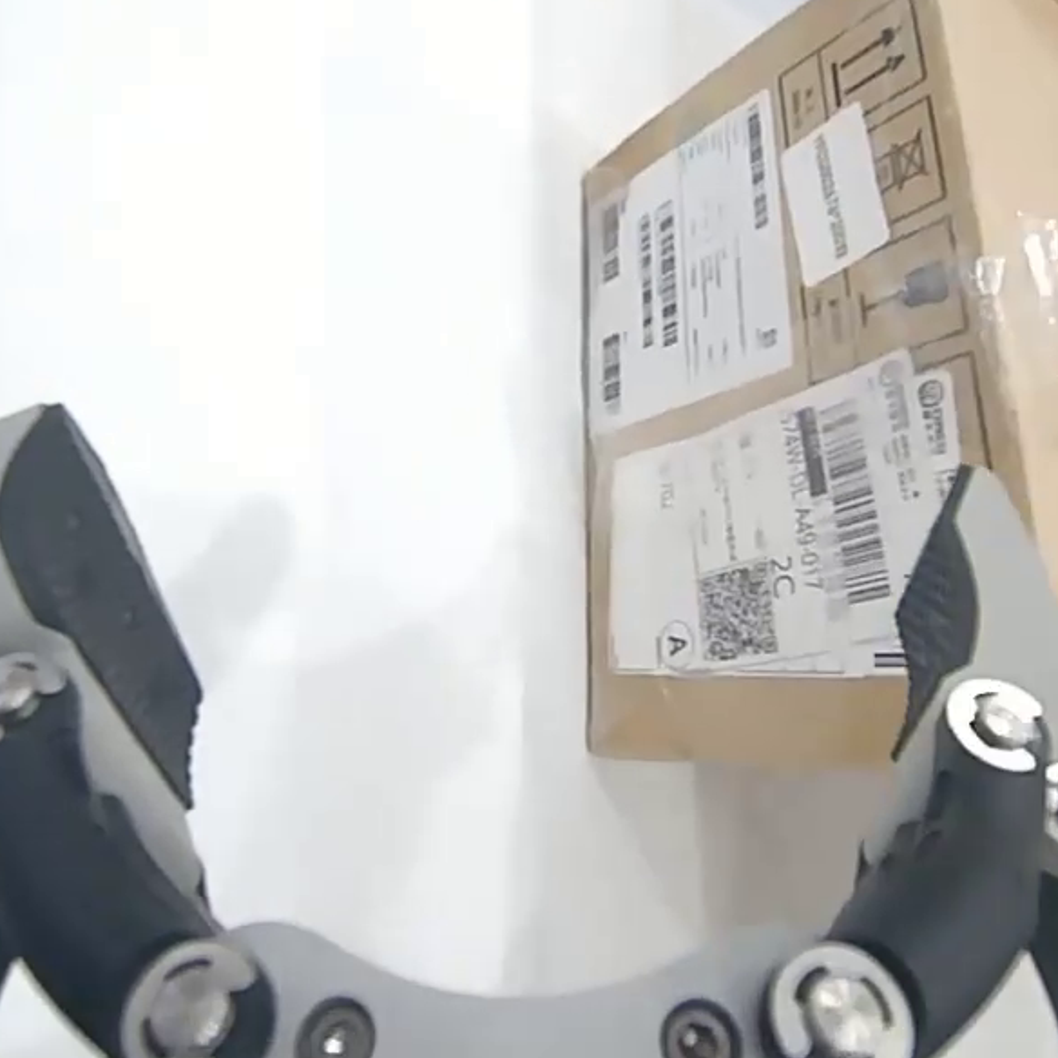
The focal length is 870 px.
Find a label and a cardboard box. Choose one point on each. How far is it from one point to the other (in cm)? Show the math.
Label: pixel (767, 542), depth ≈ 25.3 cm
Cardboard box: pixel (953, 216), depth ≈ 22.3 cm
Offset across the image ≈ 9.7 cm
Depth offset = 25.3 − 22.3 = 3.0 cm
Straight-line distance = √(offset across the image² + depth offset²) = √(9.7² + 3.0²) = 10.2 cm
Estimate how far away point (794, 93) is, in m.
0.277
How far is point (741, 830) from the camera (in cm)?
33.5
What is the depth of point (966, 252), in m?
0.218
